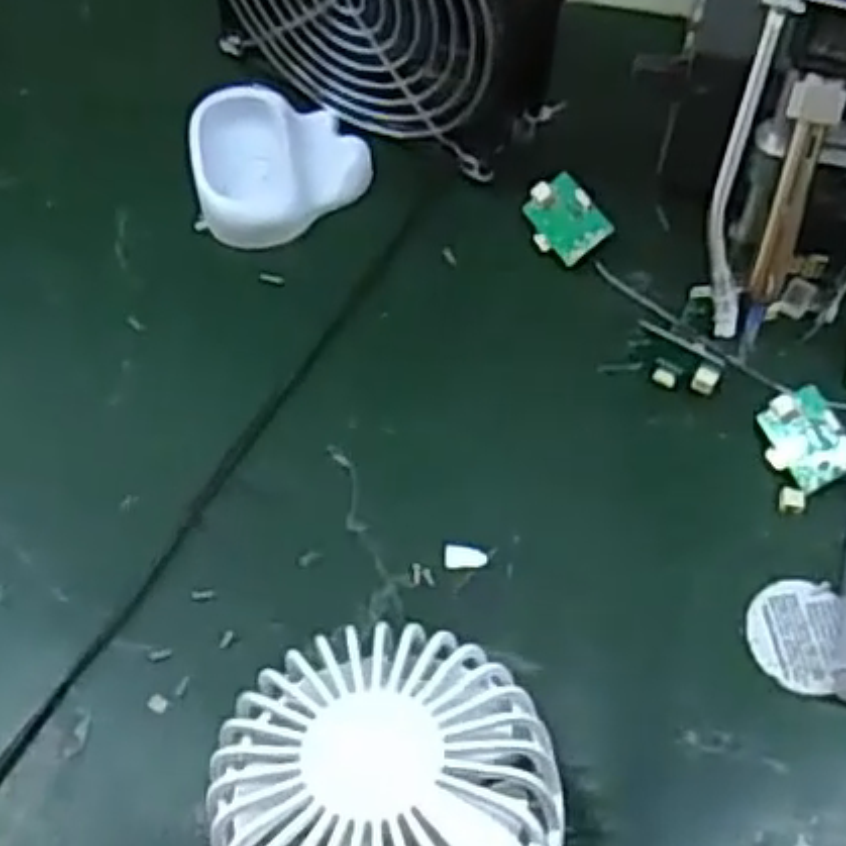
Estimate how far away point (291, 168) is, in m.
0.430
